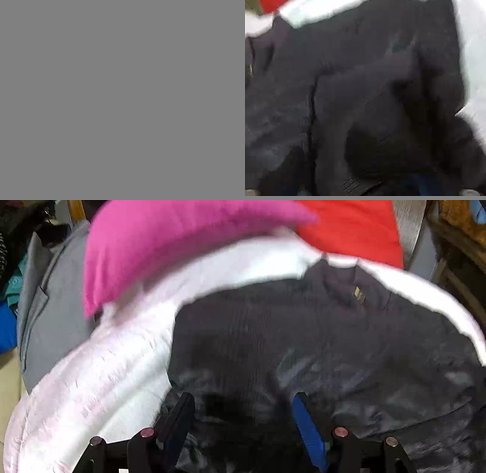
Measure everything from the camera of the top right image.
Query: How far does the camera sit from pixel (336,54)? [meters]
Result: 0.225
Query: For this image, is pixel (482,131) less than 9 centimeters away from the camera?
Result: No.
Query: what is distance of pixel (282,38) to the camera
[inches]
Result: 12.6
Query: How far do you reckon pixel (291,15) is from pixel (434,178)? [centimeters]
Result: 38.0
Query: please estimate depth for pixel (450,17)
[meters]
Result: 0.165
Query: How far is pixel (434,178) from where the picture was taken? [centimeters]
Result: 9.1
